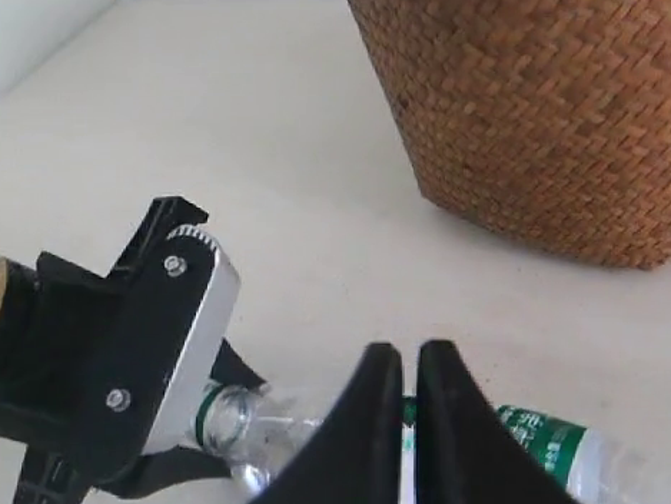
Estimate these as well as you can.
Moving straight along its axis, the tool tip reaches the level of the bottle located at [571, 456] after 0.104 m.
The basket located at [585, 78] appears at a camera distance of 0.275 m.
The up/down move of the end effector in its own frame that lines it up with the basket located at [585, 78] is 0.022 m up.
